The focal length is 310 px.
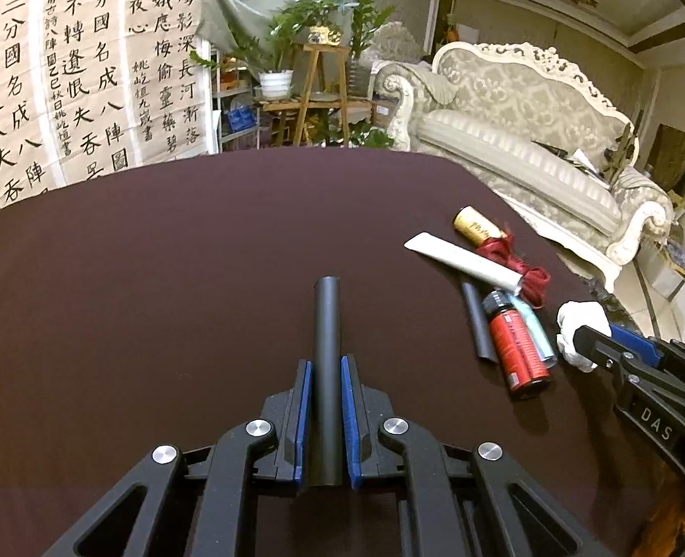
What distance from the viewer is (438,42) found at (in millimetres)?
3447

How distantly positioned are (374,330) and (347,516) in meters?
0.101

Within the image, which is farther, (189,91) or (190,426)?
(189,91)

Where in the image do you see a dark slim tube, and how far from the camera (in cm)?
(327, 317), 13.4 cm

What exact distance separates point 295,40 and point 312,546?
1.532m

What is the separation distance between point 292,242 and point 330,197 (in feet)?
0.256

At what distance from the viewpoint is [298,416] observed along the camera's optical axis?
0.085 m

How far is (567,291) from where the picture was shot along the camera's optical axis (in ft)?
0.742

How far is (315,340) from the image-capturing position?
0.426ft

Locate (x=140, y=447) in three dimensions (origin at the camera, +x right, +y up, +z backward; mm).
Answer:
(-91, -76, -101)

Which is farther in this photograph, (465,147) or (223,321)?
(465,147)

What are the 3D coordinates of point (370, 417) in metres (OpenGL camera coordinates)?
(0.009, -0.041, -0.085)

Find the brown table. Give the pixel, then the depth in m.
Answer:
[147,282], 0.173 m

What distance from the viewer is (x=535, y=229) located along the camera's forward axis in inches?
56.10

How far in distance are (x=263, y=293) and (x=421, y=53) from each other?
4.398 metres

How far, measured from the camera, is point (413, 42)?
9.951ft

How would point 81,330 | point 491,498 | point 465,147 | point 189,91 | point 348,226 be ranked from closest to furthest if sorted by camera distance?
point 491,498 → point 81,330 → point 348,226 → point 189,91 → point 465,147

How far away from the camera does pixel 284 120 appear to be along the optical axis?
136.2 cm

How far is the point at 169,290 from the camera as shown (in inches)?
6.75
